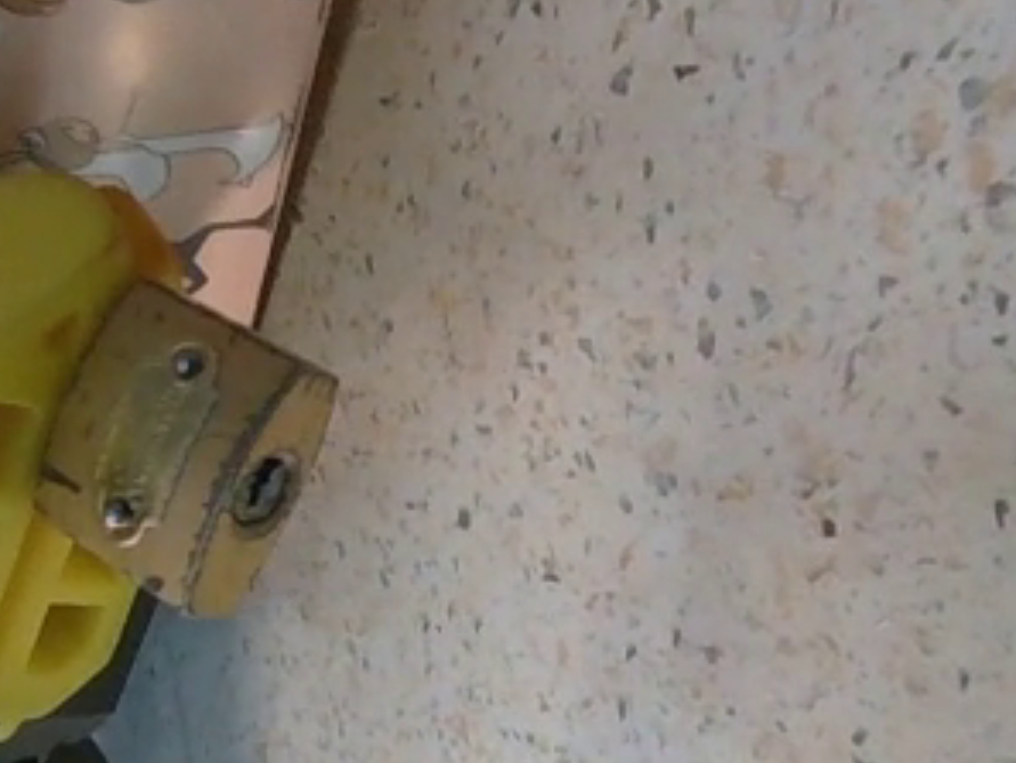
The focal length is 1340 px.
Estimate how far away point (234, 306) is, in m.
0.237
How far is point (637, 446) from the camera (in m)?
0.167
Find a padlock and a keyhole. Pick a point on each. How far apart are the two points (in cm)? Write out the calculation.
Padlock: pixel (196, 460), depth ≈ 13.9 cm
Keyhole: pixel (261, 477), depth ≈ 14.1 cm
Gap in the image plane ≈ 0.7 cm
Depth gap = 14.1 - 13.9 = 0.2 cm
Straight-line distance = √(gap in the image plane² + depth gap²) = √(0.7² + 0.2²) = 0.7 cm
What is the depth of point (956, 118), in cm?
12.1
